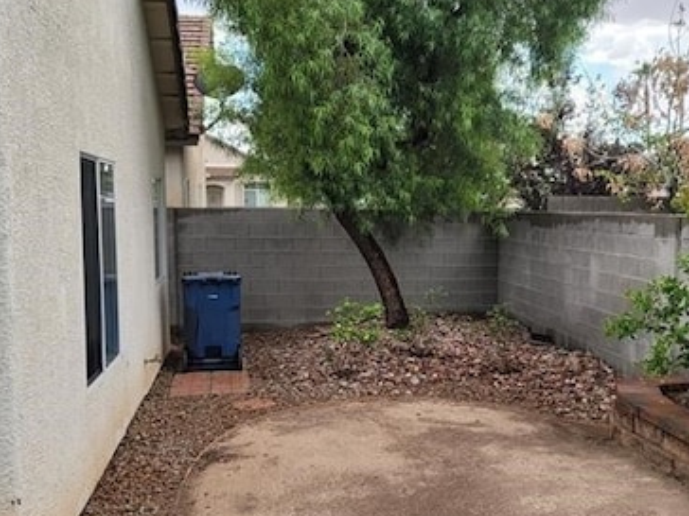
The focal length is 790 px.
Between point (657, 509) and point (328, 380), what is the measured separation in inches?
163

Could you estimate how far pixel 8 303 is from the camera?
3.21 metres

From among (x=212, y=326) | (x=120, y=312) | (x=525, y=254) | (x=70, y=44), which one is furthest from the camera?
(x=525, y=254)

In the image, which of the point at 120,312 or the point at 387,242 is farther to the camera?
the point at 387,242

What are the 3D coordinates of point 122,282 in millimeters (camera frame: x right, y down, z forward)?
(-1725, 198, 6217)

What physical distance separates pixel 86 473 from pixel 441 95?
6061 millimetres

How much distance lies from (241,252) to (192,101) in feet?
9.82

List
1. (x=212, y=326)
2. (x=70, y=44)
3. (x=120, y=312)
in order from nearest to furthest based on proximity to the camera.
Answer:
(x=70, y=44)
(x=120, y=312)
(x=212, y=326)

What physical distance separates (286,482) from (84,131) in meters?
2.56

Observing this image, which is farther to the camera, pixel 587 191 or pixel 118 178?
pixel 587 191

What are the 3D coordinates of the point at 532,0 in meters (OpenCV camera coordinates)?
(2.13, -2.90, 9.08)

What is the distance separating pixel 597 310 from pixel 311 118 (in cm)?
370

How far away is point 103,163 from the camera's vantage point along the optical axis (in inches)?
220

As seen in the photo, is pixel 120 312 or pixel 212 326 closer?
pixel 120 312

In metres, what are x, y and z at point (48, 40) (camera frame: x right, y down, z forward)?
(-1.46, -1.07, 4.05)

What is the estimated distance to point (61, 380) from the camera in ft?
13.2

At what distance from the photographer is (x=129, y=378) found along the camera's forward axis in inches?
256

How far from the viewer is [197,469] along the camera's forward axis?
5561 millimetres

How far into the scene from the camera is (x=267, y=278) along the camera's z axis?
1113 centimetres

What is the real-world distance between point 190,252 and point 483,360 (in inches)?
175

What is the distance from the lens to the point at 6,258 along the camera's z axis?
3.20 m

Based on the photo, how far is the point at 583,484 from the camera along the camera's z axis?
4.99 meters

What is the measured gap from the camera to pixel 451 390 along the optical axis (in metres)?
7.83
